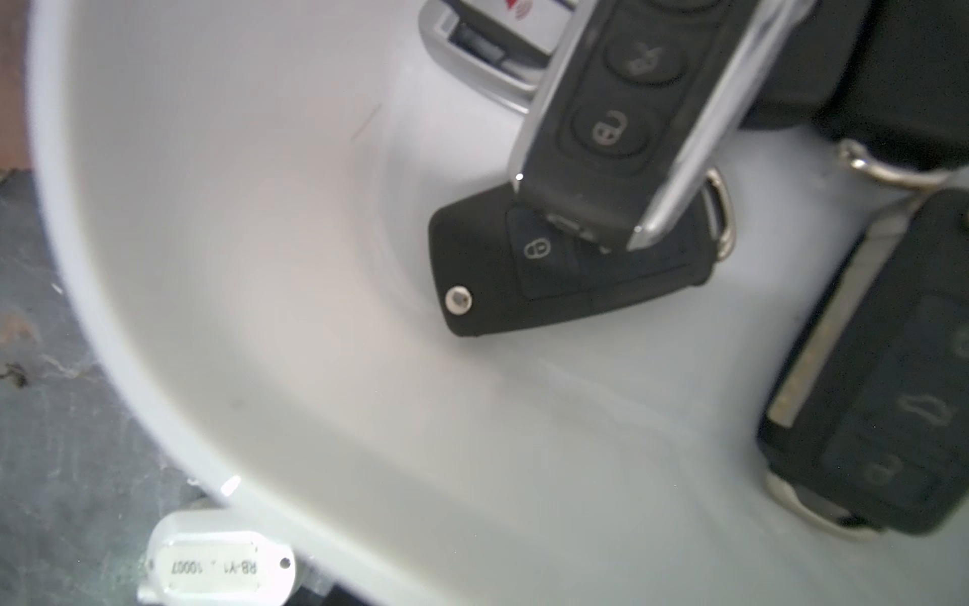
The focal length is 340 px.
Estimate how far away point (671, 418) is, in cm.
8.9
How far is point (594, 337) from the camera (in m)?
0.092
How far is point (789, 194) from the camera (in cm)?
8.1
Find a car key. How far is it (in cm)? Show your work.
Location: (863, 434)
Edges: (863, 236), (863, 538)
Apparent size = 538 - 236 = 302 px
True size: about 6.6 cm
Distance from the camera = focal length * true size / apparent size = 340 * 6.6 / 302 = 7.4 cm
